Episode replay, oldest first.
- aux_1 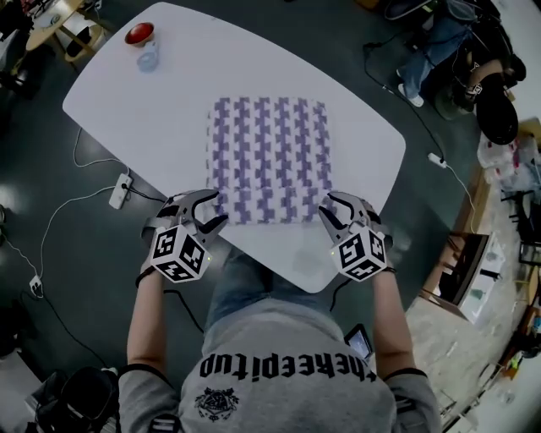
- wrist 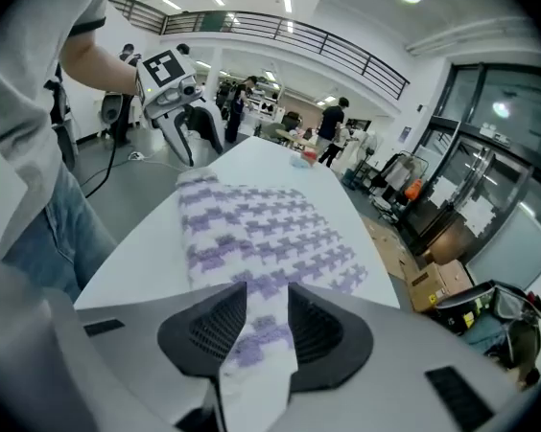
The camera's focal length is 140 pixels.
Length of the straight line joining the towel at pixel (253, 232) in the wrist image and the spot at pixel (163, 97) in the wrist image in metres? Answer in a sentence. The actual distance between the towel at pixel (253, 232) in the wrist image and the spot at pixel (163, 97) in the wrist image is close to 0.299 metres.
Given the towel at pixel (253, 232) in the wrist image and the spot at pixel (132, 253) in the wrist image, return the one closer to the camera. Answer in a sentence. Of the towel at pixel (253, 232) in the wrist image and the spot at pixel (132, 253) in the wrist image, the shallower in depth is the spot at pixel (132, 253) in the wrist image.
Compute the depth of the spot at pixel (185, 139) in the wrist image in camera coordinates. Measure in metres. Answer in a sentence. The distance from the camera to the spot at pixel (185, 139) in the wrist image is 0.204 metres.
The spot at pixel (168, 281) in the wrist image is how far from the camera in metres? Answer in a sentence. The spot at pixel (168, 281) in the wrist image lies at roughly 0.165 metres from the camera.
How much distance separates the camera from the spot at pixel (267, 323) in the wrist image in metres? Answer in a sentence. The estimated depth of the spot at pixel (267, 323) in the wrist image from the camera is 0.176 metres.
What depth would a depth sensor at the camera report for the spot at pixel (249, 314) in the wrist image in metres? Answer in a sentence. The spot at pixel (249, 314) in the wrist image sits 0.177 metres from the camera.
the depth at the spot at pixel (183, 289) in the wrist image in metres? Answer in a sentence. The scene depth at the spot at pixel (183, 289) in the wrist image is 0.167 metres.
